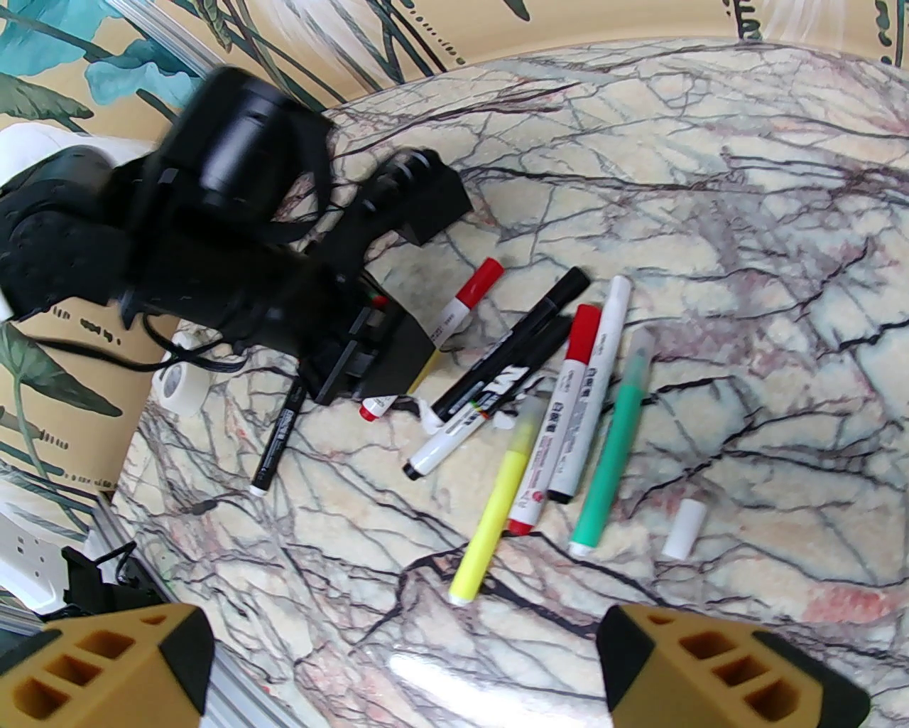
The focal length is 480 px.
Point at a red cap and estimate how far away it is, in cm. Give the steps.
Position in the image: (491, 271)
Endpoints: (463, 303), (498, 261)
Span in pixels = sqrt((498 - 463)^2 + (303 - 261)^2) = 55 px
Physical span: about 4.1 cm
Distance = focal length * physical span / span in pixels = 480 * 4.1 / 55 = 35.8 cm
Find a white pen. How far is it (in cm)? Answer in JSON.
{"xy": [582, 426], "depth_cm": 25.5}
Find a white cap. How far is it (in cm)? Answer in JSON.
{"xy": [686, 527], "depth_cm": 20.0}
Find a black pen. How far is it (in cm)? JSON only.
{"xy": [279, 431], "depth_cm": 40.1}
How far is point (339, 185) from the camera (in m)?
0.540
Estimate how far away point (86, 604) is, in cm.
32.2
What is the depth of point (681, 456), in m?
0.228
